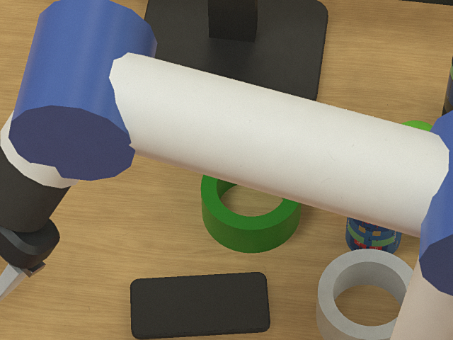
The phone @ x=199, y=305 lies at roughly 153 centimetres from the camera.
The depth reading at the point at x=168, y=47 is 173 centimetres.
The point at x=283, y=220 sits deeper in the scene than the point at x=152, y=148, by 51 centimetres.
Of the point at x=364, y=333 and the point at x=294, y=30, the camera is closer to the point at x=364, y=333.
